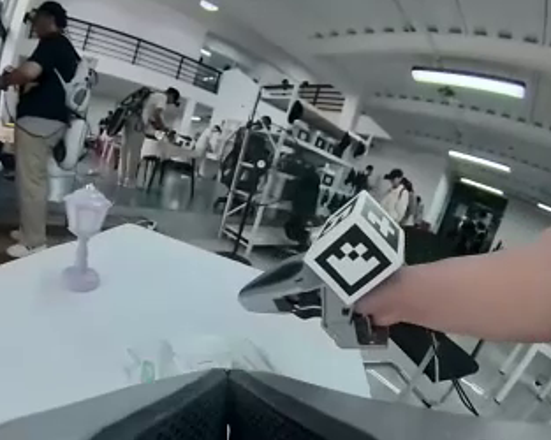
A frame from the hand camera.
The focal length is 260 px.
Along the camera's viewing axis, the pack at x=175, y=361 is 28.4cm out.
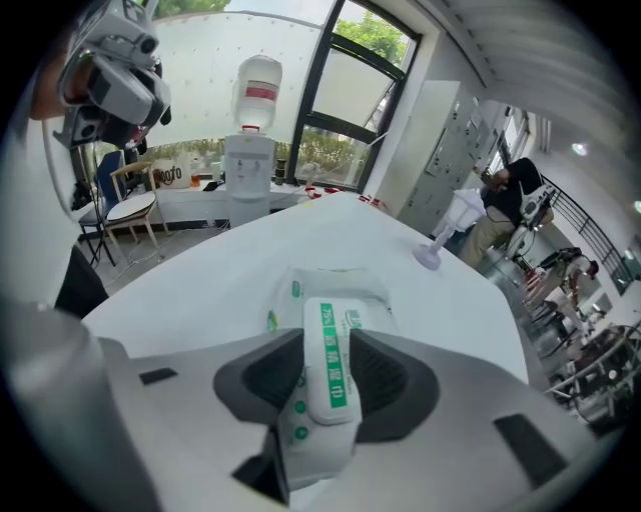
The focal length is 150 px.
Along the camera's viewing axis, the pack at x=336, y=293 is 14.6cm out.
